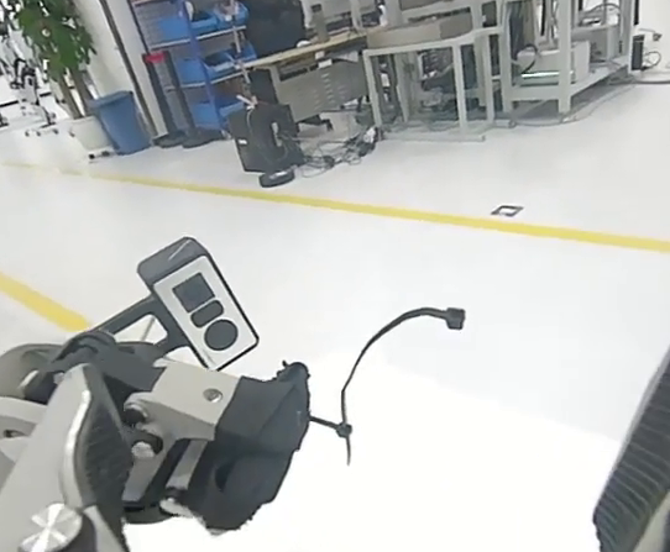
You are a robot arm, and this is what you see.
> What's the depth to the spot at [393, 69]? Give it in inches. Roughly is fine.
167 in
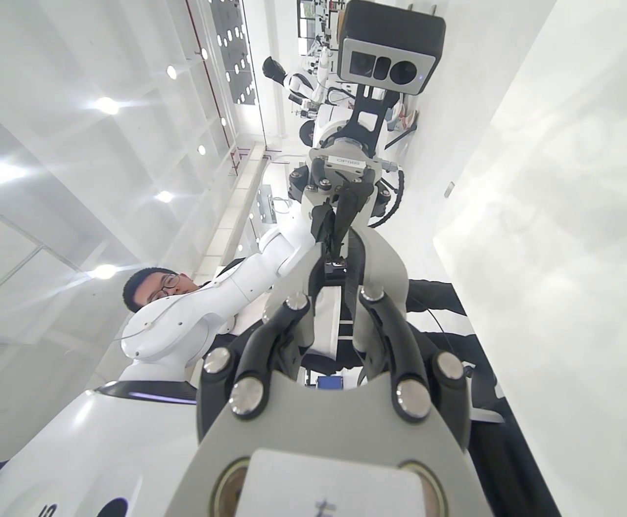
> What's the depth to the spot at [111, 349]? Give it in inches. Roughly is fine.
134 in
